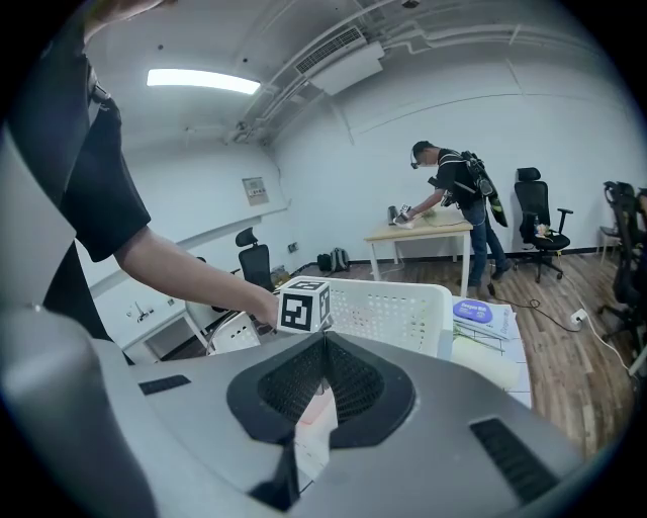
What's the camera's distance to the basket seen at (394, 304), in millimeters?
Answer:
Approximately 247 mm.
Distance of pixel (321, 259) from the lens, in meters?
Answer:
I'd say 3.014 m.
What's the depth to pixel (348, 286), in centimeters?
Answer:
Somewhere near 30.5 cm.
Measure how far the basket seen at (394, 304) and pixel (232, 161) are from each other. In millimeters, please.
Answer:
Roughly 3368 mm in a straight line.
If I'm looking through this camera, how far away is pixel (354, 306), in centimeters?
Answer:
31.0 cm from the camera.
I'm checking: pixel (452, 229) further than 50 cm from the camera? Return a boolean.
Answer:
True
